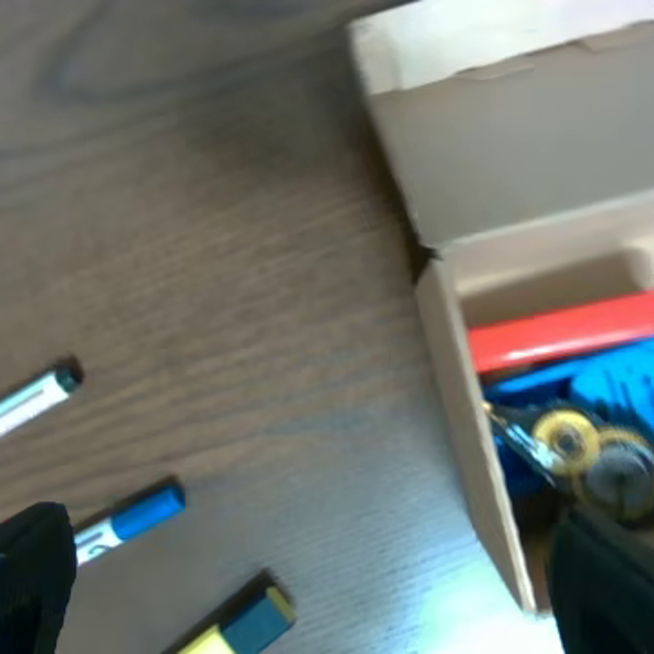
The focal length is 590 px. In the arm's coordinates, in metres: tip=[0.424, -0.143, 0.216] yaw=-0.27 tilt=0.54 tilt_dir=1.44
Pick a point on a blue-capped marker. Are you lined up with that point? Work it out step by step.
Blue-capped marker: pixel (162, 505)
Where the gripper would land: (338, 424)
Offset right in the image: about -0.093 m
Offset up in the image: about -0.043 m
Image right, in the arm's axes = (cos(yaw), sin(yaw)) = (cos(-0.27), sin(-0.27)) = (0.964, -0.267)
Image up, in the arm's axes = (-sin(yaw), cos(yaw)) = (0.267, 0.964)
Move = offset right * image right + offset up * image up = -0.093 * (0.964, -0.267) + (-0.043) * (0.267, 0.964) = (-0.101, -0.017) m
New position = tip + move = (0.424, -0.143) + (-0.101, -0.017) = (0.323, -0.160) m
Length of the move = sqrt((-0.101)^2 + (-0.017)^2) = 0.102 m
Lined up (within 0.02 m)? 0.102 >= 0.02, so no
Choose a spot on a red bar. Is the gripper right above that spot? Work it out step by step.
Red bar: pixel (598, 326)
Where the gripper would land: (338, 424)
Offset right in the image: about 0.121 m
Offset up in the image: about 0.049 m
Image right, in the arm's axes = (cos(yaw), sin(yaw)) = (cos(-0.27), sin(-0.27)) = (0.964, -0.267)
Image up, in the arm's axes = (-sin(yaw), cos(yaw)) = (0.267, 0.964)
Move = offset right * image right + offset up * image up = 0.121 * (0.964, -0.267) + 0.049 * (0.267, 0.964) = (0.130, 0.015) m
New position = tip + move = (0.424, -0.143) + (0.130, 0.015) = (0.554, -0.128) m
Length of the move = sqrt(0.130^2 + 0.015^2) = 0.131 m
Lined up (within 0.02 m)? 0.131 >= 0.02, so no
